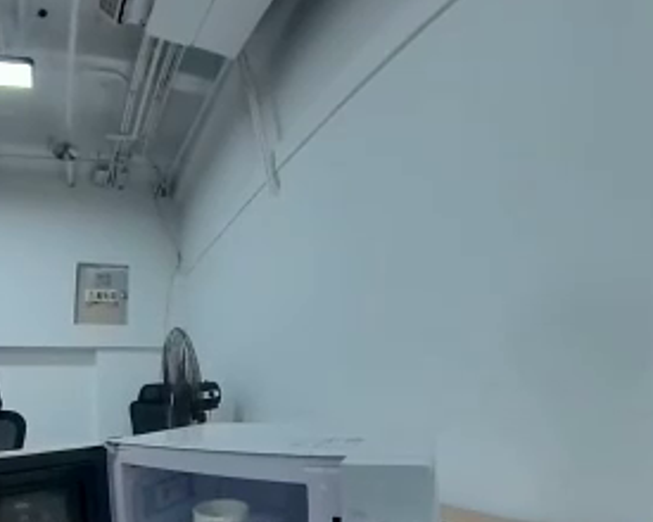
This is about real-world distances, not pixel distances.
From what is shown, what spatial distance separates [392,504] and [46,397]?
3.065 metres

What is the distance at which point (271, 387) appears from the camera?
1.601 m

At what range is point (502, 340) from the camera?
0.848 metres

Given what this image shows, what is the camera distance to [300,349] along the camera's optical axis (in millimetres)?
1477

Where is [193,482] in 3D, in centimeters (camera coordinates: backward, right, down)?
(-54.6, -23.4, 41.0)

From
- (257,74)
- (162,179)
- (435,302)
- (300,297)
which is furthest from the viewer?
(162,179)

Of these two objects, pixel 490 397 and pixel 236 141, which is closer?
pixel 490 397

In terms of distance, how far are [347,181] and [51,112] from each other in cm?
245.5

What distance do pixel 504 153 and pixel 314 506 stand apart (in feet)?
3.028

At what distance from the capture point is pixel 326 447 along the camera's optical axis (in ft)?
1.152

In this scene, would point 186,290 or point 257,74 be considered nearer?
point 257,74

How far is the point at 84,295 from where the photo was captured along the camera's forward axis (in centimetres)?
254.1

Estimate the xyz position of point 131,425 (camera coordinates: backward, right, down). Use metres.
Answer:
(-2.498, -1.621, 1.375)

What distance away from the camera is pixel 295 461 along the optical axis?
322mm

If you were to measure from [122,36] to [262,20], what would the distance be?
2.935 feet

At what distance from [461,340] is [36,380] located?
2979mm

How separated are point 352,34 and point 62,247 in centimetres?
265.9

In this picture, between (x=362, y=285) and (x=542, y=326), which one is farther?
(x=362, y=285)

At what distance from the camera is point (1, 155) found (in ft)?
7.116

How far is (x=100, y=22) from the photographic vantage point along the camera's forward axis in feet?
6.026

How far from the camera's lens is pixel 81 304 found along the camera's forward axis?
2506 millimetres

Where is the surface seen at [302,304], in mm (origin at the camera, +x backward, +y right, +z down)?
(-1522, -97, 184)

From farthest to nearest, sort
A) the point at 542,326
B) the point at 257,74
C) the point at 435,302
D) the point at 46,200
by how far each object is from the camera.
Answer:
the point at 46,200 > the point at 257,74 > the point at 435,302 > the point at 542,326
